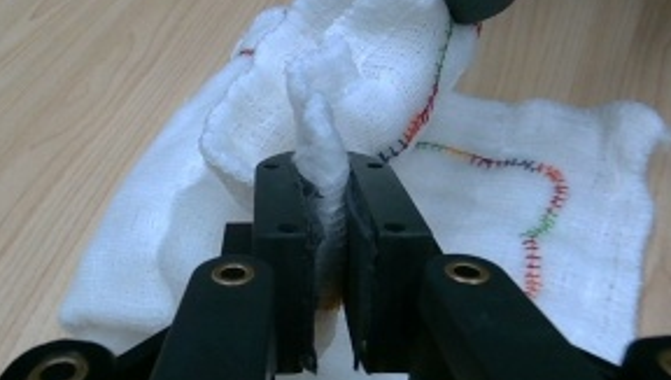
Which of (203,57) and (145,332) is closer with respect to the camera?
(145,332)

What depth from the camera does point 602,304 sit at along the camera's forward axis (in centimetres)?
15.5

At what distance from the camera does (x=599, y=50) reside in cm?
22.6

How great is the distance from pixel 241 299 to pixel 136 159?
0.150 meters

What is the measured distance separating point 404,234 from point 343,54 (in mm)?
46

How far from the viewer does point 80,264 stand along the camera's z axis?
16.8 cm

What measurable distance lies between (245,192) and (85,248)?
98 millimetres

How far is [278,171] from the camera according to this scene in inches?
3.84

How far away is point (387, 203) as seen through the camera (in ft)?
0.286

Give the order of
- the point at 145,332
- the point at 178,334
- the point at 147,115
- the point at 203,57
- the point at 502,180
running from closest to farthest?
the point at 178,334 < the point at 145,332 < the point at 502,180 < the point at 147,115 < the point at 203,57

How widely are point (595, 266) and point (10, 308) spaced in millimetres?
191

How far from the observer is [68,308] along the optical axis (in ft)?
0.518

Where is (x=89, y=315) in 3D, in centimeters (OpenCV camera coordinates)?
(-8.1, 4.1, 15.7)

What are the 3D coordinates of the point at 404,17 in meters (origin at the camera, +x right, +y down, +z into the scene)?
(0.015, -0.038, 0.116)

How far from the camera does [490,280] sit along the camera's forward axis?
0.245ft

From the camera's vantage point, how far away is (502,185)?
18.5 centimetres

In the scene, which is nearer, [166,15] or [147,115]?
[147,115]

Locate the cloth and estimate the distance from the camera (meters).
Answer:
(537, 220), 0.176 meters
